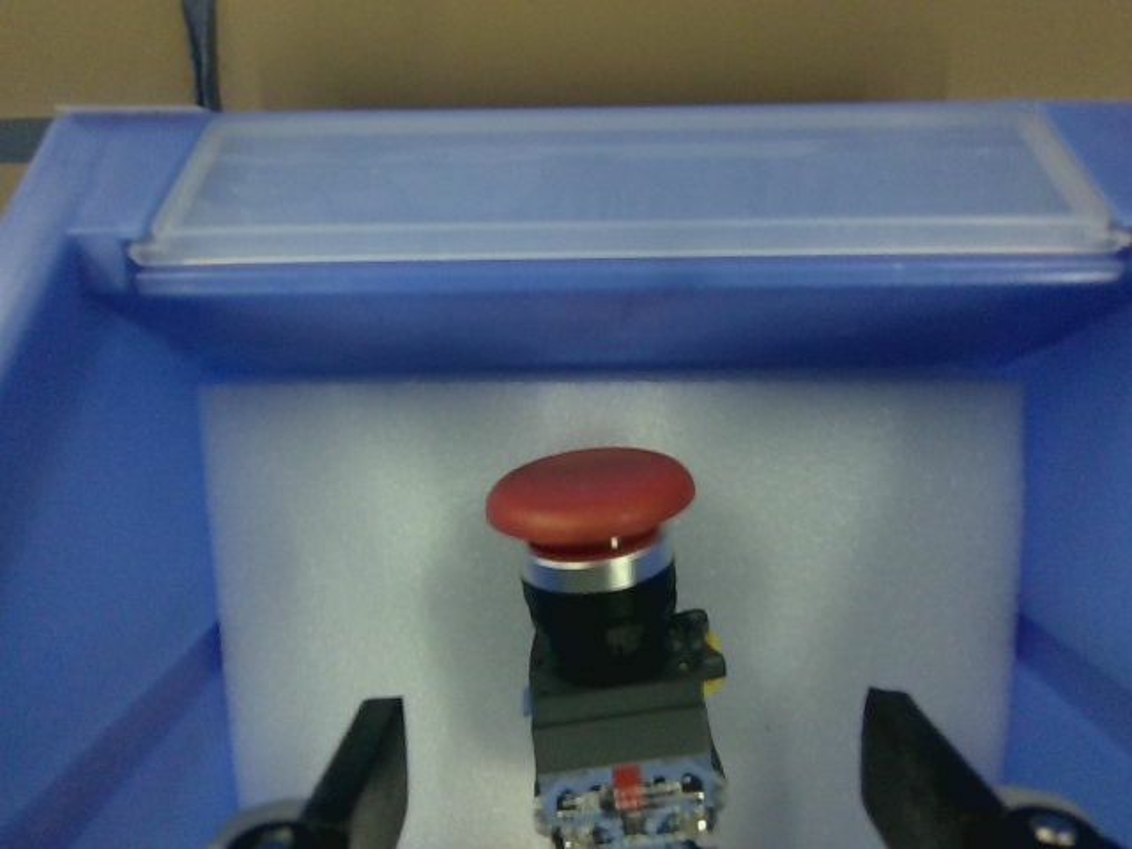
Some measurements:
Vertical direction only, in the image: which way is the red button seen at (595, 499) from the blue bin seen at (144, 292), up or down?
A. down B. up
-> A.
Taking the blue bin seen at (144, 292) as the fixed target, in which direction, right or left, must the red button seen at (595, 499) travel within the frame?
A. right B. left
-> B.
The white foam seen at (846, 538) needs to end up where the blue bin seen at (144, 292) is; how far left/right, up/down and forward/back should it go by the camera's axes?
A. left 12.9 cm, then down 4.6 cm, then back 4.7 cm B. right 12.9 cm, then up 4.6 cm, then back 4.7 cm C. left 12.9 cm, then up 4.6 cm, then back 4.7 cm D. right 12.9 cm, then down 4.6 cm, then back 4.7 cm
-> C.
